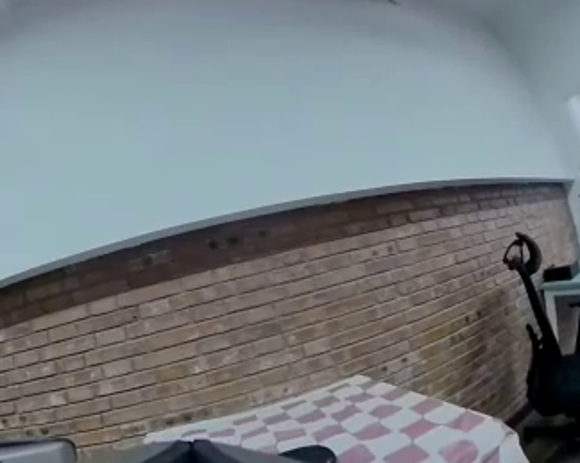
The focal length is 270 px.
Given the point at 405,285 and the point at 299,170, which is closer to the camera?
the point at 299,170

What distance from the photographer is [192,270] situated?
0.905 metres

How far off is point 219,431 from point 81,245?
74.8 centimetres

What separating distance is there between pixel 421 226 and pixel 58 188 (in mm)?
1491

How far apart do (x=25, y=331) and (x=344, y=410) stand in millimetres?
1144

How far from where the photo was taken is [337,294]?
1.060m

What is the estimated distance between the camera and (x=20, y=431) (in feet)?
1.556

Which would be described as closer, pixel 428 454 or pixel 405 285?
pixel 428 454

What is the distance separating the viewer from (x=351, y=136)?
1145 mm

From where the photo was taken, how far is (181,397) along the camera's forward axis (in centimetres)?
74.6

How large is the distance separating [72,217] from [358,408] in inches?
42.20

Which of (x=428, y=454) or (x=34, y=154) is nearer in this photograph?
(x=428, y=454)

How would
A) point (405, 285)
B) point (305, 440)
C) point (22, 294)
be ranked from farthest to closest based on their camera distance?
point (405, 285) → point (22, 294) → point (305, 440)

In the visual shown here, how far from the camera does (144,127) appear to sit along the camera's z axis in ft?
2.887

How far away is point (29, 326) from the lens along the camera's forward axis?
63.4cm

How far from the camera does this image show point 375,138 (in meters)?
1.186

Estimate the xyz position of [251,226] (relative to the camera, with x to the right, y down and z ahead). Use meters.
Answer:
(-0.141, -0.022, 1.031)

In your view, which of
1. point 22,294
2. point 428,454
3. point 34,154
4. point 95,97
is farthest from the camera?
point 95,97

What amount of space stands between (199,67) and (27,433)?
5.295ft

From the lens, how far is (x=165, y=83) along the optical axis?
3.180 ft

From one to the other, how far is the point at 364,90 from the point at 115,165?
109.3 cm

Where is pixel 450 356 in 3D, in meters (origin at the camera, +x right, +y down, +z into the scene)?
(0.782, 0.521, 1.172)

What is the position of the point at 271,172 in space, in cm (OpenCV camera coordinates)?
(-6.0, -20.3, 97.1)
